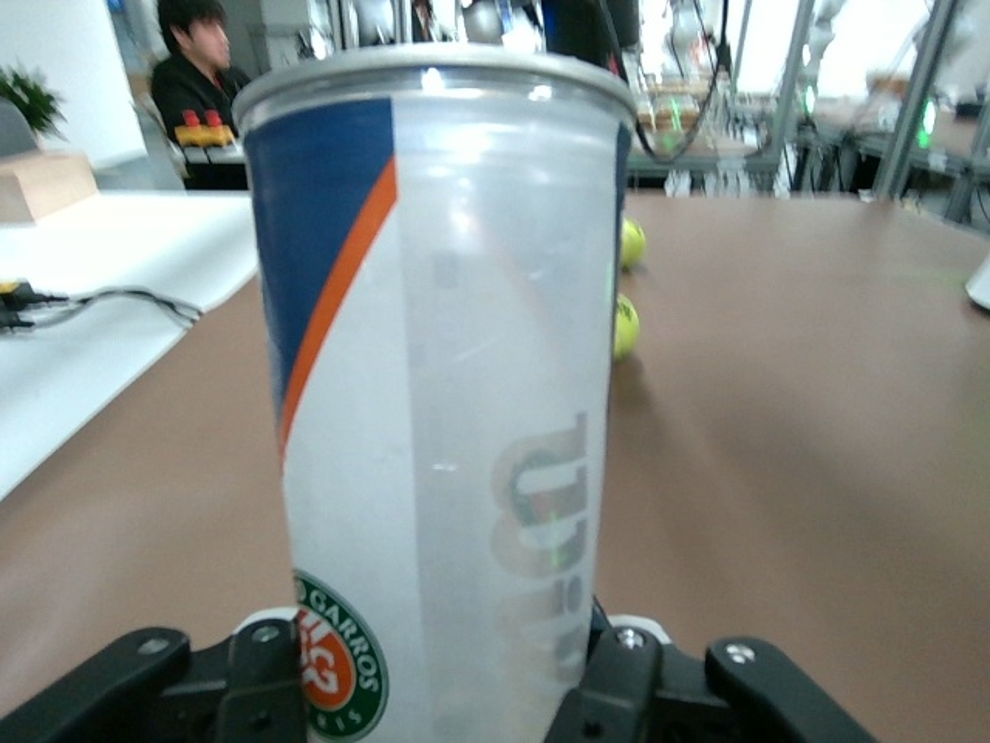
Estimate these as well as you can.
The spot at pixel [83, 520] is zero inches above the tabletop.
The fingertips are six inches off the tabletop.
